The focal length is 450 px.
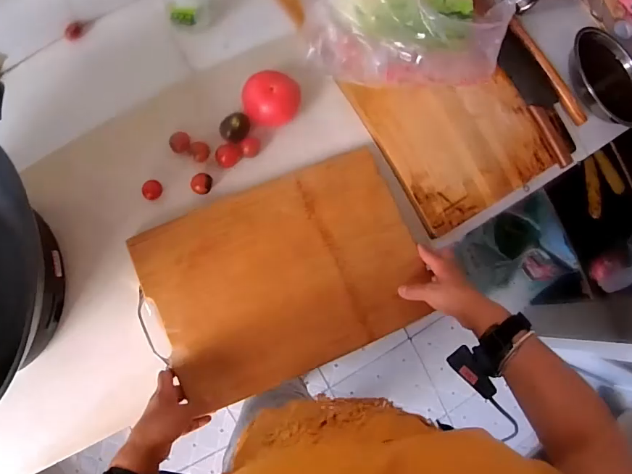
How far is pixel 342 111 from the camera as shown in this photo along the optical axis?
2.082 ft

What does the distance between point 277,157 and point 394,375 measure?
943mm

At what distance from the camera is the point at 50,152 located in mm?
587

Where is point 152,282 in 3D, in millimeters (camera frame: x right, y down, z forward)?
(-208, 56, 539)

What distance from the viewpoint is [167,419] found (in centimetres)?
42.7

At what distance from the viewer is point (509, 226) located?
120.3 cm

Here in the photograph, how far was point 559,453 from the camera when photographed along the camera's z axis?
33.7 centimetres

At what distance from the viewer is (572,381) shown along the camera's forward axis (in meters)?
0.365

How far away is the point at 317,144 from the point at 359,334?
26.4 centimetres

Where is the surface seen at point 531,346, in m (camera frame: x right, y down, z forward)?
(0.226, 0.107, 0.414)

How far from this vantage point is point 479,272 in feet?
4.089

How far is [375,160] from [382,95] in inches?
4.18

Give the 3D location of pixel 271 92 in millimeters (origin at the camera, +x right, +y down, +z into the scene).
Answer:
(-55, -192, 565)

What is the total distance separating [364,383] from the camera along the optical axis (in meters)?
1.304

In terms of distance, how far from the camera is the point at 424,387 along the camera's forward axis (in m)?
1.331
